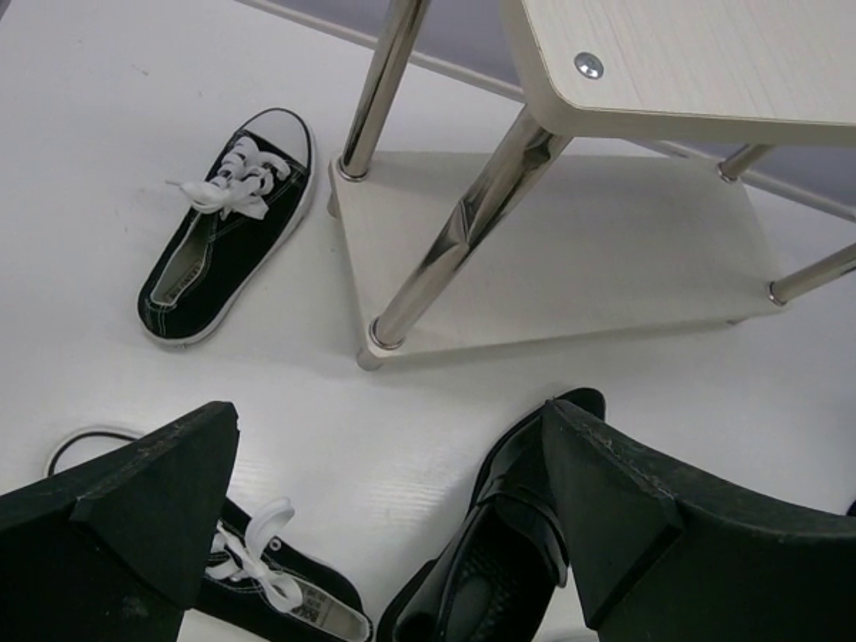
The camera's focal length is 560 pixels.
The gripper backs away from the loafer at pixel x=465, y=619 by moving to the left.
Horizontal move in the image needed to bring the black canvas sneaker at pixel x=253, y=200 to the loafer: right.
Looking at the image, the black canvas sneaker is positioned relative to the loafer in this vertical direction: up.
